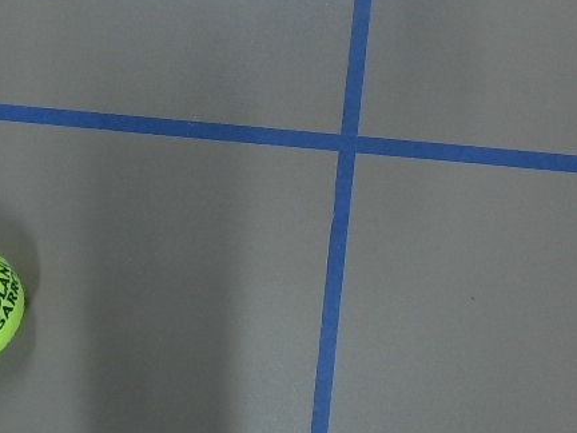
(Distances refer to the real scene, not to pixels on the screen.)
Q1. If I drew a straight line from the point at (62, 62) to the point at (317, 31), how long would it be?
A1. About 6.2 inches.

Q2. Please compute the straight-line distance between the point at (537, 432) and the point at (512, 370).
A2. That's roughly 1.5 inches.

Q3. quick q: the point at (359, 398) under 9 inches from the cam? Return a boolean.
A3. false

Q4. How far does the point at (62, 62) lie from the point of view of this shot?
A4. It's roughly 14.5 inches from the lens.

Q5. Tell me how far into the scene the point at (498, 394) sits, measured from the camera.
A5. Estimated at 14.8 inches.

